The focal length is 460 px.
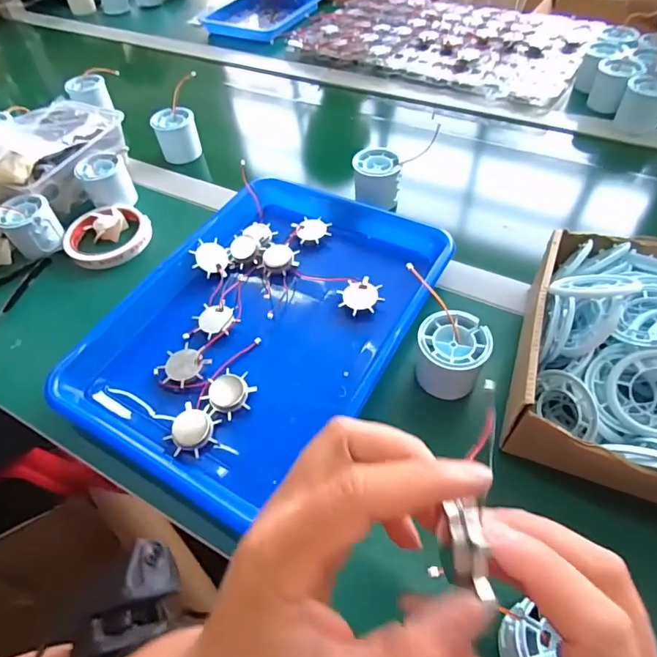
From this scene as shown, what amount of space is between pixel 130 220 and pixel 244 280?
185 mm

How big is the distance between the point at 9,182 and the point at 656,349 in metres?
0.621

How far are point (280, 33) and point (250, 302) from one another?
2.019ft

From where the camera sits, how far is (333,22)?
2.677ft

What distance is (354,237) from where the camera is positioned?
0.495 metres

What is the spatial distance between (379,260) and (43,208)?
1.205ft

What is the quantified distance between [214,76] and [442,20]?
1404mm

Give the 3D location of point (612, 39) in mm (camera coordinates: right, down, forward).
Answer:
(412, -419, 663)

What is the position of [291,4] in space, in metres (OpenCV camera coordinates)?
(-0.075, -0.660, 0.927)

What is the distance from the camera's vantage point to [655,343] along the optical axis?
30.0 cm

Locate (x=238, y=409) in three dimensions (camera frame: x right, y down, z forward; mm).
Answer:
(-74, 67, 377)

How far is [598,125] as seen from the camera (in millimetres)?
644

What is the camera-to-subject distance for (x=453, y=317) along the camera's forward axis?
1.201 feet

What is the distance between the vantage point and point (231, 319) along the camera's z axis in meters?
0.427

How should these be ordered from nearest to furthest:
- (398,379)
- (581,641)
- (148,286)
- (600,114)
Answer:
1. (581,641)
2. (398,379)
3. (148,286)
4. (600,114)

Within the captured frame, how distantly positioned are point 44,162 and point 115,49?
823 millimetres

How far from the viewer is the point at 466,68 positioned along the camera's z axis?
702 millimetres

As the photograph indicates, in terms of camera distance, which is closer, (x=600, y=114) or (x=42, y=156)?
(x=42, y=156)

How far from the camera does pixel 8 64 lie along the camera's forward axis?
104.0cm

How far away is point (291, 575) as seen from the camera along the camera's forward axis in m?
0.155

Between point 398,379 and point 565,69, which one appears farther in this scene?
point 565,69

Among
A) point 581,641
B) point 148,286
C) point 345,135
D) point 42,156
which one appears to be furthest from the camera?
point 345,135

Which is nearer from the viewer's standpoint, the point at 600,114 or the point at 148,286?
the point at 148,286
